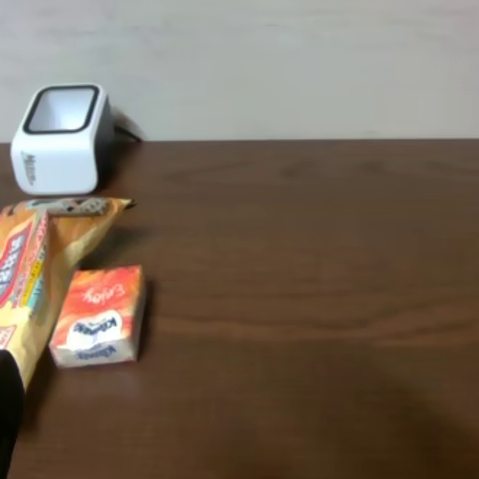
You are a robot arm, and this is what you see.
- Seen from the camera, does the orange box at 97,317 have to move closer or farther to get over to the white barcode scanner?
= farther
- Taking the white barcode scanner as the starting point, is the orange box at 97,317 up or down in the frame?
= down
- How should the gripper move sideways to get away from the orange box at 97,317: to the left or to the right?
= right
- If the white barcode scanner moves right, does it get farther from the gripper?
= No.
